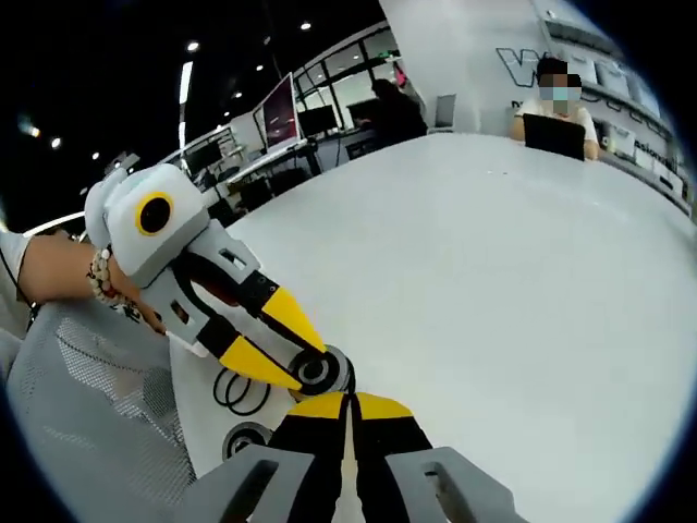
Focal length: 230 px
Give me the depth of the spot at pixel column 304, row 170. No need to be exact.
223 centimeters
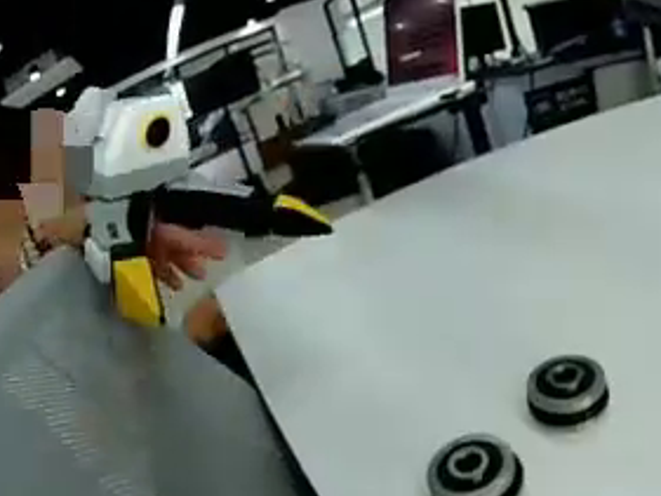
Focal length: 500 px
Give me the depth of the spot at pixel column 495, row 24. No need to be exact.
278 centimeters
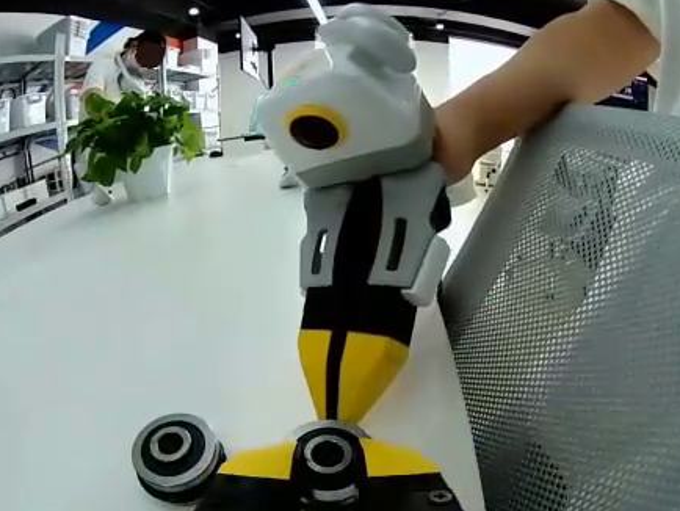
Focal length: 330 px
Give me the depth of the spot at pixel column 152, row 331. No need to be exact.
22 centimeters
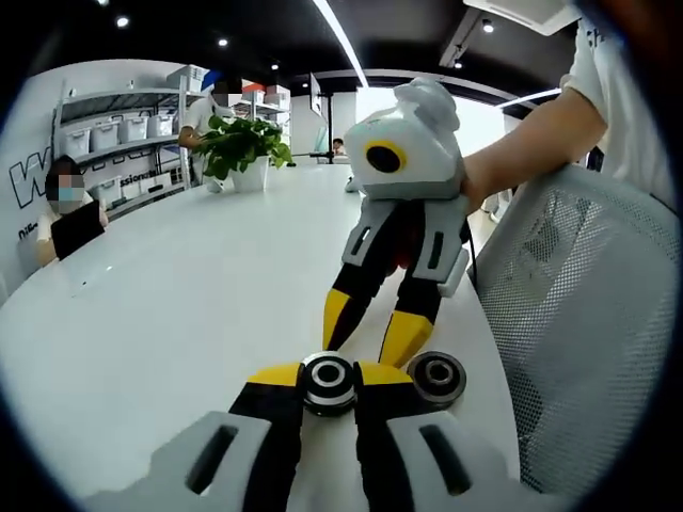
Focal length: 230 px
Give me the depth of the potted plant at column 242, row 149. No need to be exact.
64 centimeters
